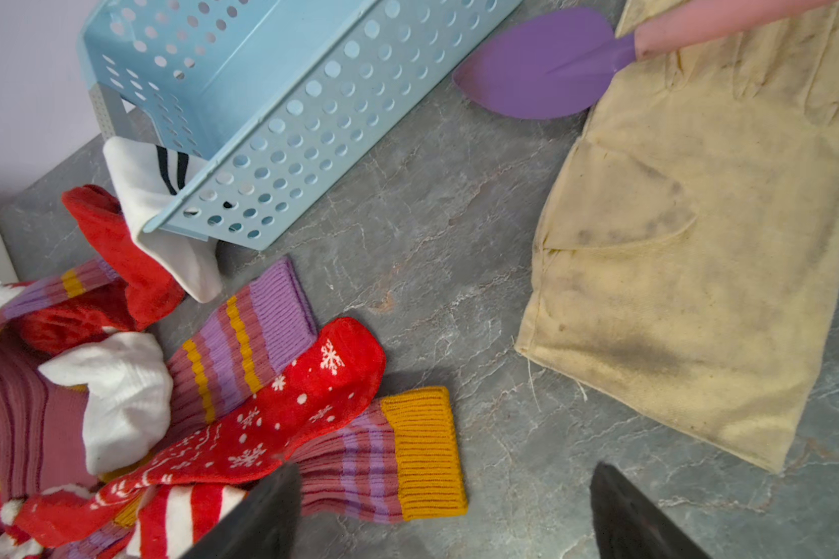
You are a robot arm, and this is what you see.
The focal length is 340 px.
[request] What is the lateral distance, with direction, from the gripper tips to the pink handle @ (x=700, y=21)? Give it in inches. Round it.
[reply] right 5 in
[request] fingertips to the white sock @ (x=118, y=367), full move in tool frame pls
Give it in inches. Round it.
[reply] left 10 in / down 3 in / forward 6 in
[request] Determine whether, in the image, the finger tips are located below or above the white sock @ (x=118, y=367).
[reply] below
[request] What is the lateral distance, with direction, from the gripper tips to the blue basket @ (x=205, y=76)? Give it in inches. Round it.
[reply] left 9 in
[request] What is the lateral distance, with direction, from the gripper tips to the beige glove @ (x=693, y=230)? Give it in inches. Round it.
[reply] right 5 in
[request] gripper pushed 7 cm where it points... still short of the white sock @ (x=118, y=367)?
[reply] yes
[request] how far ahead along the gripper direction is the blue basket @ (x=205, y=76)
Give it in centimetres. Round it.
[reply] approximately 30 cm
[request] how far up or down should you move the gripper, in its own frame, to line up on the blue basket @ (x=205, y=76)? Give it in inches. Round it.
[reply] up 5 in
